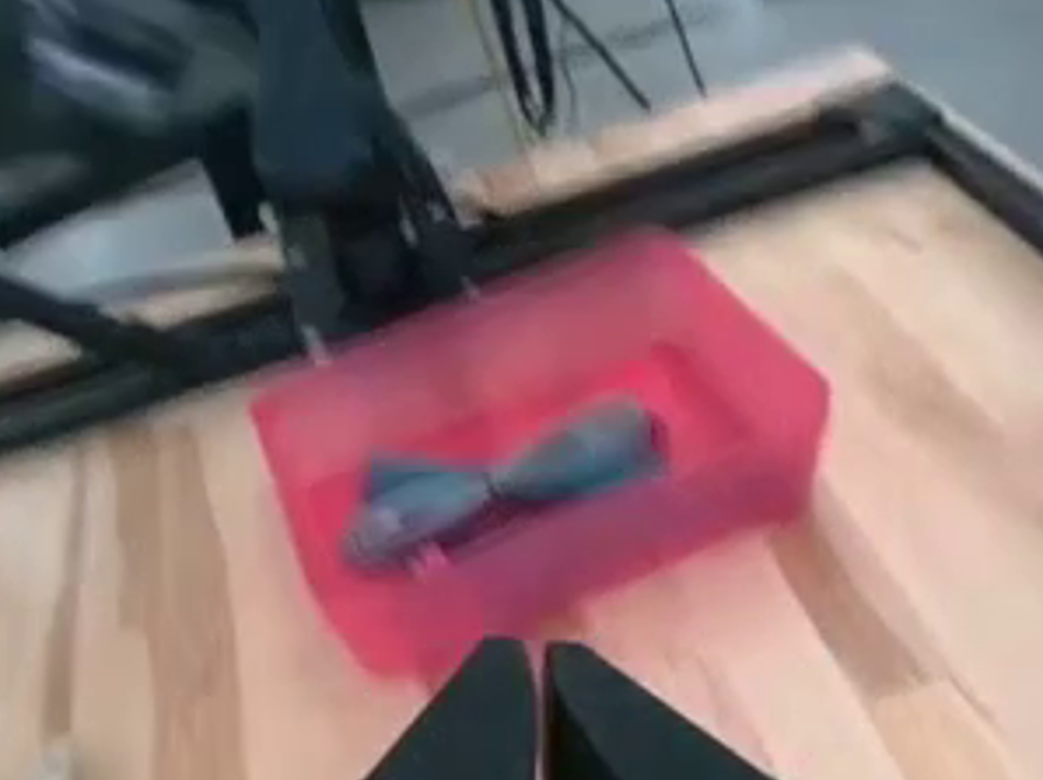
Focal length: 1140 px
Query: Tell me the width of the red tray in the real world. Report lengths in millimeters. Number only.
Result: 270
Query: Depth estimate for the red tray, please. Report lengths in millimeters. Number only.
Result: 662
